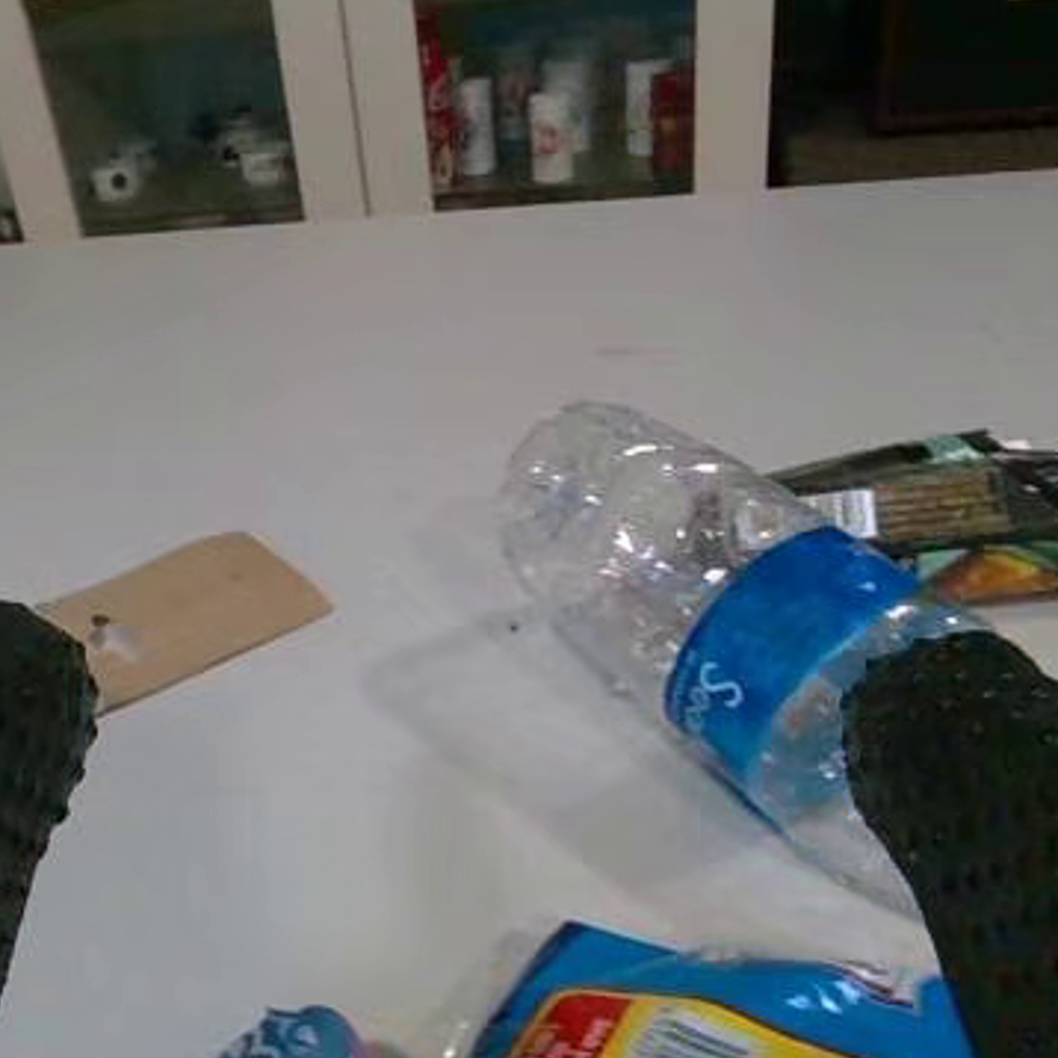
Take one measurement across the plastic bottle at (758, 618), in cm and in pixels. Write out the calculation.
Real size ≈ 4.8 cm
Opposite edges: (681, 730), (827, 519)
Size in the image = √((827 - 681)² + (730 - 519)²) = 257 px
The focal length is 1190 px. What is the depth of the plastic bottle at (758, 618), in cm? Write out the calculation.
Distance = focal length · real size / size in the image = 1190 · 4.8 / 257 = 22.2 cm
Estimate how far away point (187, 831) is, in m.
0.242
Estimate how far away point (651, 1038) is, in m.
0.158
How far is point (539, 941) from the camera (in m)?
0.208
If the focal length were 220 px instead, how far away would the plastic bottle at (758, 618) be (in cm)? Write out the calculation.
Distance = focal length · real size / size in the image = 220 · 4.8 / 257 = 4.1 cm
